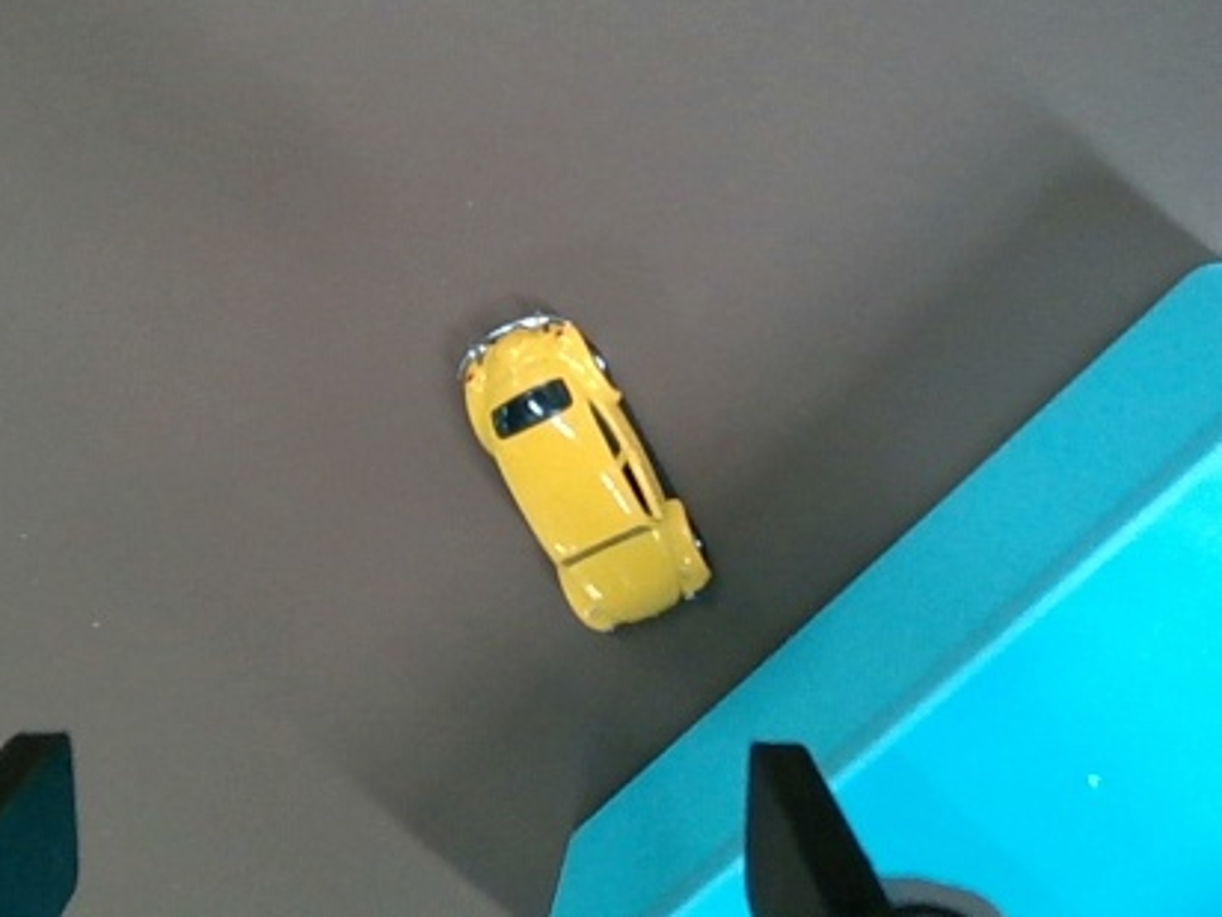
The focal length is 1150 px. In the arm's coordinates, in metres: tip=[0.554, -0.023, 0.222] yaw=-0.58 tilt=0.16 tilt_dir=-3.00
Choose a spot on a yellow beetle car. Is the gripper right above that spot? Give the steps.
Yellow beetle car: pixel (579, 479)
Spot straight below the gripper: (532, 399)
Offset right in the picture ~ 0.015 m
Offset up in the picture ~ -0.023 m
Picture right, in the arm's axes = (cos(yaw), sin(yaw)) = (cos(-0.58), sin(-0.58)) = (0.836, -0.548)
Picture up, in the arm's axes = (-sin(yaw), cos(yaw)) = (0.548, 0.836)
Move = offset right * picture right + offset up * picture up = 0.015 * (0.836, -0.548) + (-0.023) * (0.548, 0.836) = (0.000, -0.027) m
New position = tip + move = (0.554, -0.023) + (0.000, -0.027) = (0.554, -0.050) m
Length of the move = sqrt(0.000**2 + (-0.027)**2) = 0.027 m
Lined up (within 0.02 m)? 0.027 >= 0.02, so no
